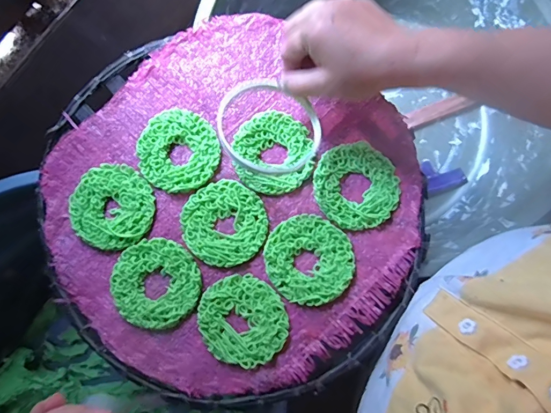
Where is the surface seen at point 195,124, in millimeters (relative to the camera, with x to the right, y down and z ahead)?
(-78, -80, 379)

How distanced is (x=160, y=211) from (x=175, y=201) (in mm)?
17

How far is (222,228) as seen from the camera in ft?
1.208

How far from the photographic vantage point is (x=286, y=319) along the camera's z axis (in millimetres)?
351

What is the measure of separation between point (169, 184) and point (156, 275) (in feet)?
0.283

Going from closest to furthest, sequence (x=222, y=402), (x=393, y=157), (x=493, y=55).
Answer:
(x=493, y=55)
(x=222, y=402)
(x=393, y=157)

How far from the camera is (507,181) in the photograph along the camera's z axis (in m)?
0.461

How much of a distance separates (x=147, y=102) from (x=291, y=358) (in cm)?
27.8

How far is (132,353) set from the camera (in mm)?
344

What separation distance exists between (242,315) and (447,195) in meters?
0.347

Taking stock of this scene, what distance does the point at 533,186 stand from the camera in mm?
413

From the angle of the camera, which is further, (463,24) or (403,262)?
(463,24)

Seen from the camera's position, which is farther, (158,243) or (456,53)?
(158,243)

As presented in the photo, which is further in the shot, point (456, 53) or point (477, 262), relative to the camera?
point (477, 262)

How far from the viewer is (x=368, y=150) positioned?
37.2cm

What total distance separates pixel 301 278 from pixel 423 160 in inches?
11.55

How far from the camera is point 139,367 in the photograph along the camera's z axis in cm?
34.1

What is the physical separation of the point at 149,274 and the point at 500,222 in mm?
354

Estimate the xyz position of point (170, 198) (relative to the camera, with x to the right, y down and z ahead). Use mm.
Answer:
(-100, -7, 374)

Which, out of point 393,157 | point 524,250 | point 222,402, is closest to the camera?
point 524,250

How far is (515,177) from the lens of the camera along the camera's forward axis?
45.2 centimetres

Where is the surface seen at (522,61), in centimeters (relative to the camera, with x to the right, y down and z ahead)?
(16.3, -9.5, 26.0)

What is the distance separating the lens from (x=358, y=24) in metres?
0.283
